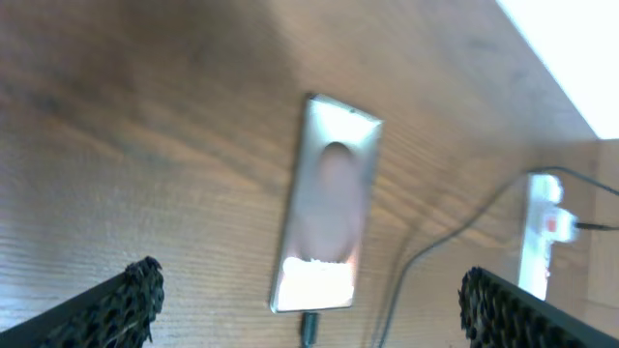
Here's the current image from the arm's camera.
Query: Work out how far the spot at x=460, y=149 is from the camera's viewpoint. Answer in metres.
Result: 0.387 m
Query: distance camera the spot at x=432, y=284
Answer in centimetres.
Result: 35.6 cm
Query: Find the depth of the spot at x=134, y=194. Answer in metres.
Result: 0.176 m
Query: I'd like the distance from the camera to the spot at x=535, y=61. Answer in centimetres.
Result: 53.2 cm
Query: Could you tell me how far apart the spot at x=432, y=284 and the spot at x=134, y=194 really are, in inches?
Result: 12.5 in
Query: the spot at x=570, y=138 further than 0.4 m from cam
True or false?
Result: true
